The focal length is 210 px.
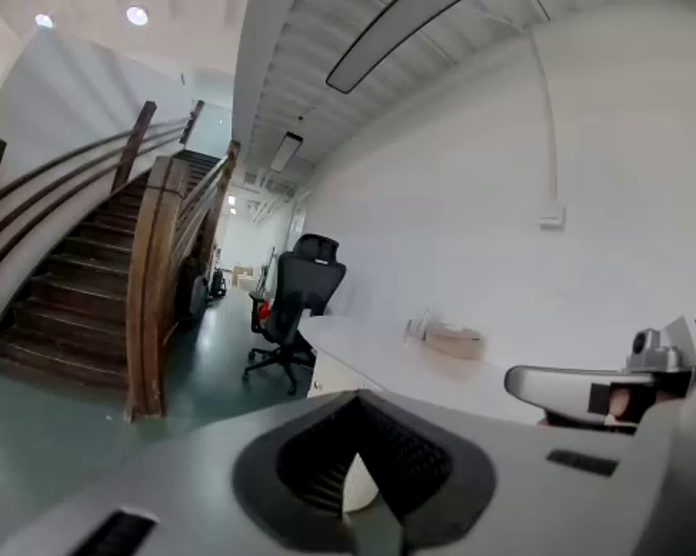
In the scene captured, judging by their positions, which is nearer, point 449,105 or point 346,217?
point 449,105

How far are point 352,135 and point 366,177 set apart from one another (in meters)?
1.01

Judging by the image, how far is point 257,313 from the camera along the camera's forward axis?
5.056 feet

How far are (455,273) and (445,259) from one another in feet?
0.31

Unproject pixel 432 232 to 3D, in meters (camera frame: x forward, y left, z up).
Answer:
(1.078, -0.440, 0.243)

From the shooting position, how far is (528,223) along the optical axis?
0.66 metres

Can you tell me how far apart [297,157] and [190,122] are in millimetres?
2811

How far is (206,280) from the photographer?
7.365 feet

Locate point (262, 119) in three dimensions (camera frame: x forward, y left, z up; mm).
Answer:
(2257, 1060, 1971)

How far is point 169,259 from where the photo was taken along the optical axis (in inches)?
33.32

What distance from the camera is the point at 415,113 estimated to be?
54.37 inches

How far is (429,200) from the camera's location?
1132 mm

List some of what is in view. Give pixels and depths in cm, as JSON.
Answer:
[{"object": "cabinet", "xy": [329, 375], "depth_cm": 64.0}]

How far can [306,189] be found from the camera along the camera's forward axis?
352.0cm

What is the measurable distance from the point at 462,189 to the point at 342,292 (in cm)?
117.1

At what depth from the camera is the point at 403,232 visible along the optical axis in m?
1.27

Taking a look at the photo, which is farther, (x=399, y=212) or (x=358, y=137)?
(x=358, y=137)

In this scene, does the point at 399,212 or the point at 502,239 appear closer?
the point at 502,239
